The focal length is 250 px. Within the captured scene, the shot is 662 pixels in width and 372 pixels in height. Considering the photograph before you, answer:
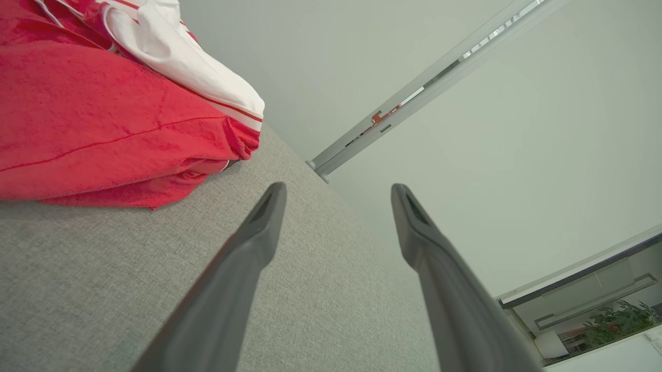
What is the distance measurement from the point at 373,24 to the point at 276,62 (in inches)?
10.14

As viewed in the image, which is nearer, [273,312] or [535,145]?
[273,312]

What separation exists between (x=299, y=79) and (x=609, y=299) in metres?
3.647

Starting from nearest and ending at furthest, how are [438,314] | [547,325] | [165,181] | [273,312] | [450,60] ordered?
[438,314] < [165,181] < [273,312] < [450,60] < [547,325]

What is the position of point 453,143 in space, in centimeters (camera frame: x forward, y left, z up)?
(74.2, -36.2, 10.0)

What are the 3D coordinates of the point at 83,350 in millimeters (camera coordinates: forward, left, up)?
(126, 133, -94)

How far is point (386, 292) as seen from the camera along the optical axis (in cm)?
39.8

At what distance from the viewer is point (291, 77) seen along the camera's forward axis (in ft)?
2.204

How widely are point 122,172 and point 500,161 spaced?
0.888m

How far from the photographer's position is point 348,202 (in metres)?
0.871

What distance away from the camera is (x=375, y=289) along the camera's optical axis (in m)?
0.374

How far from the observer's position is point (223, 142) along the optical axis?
0.224 metres

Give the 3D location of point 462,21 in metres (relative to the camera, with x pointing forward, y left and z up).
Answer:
(0.591, -0.315, 0.374)

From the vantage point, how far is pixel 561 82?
64.0 cm

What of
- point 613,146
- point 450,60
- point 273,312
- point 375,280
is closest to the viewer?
point 273,312

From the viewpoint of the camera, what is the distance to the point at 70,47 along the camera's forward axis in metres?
0.158

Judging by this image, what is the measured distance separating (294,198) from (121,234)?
0.664ft

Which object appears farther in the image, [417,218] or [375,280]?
[375,280]

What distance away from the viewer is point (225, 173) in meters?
0.275

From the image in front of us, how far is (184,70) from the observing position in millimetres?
202

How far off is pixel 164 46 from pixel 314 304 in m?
0.271

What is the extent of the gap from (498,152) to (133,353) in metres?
0.883

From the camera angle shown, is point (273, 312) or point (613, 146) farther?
point (613, 146)
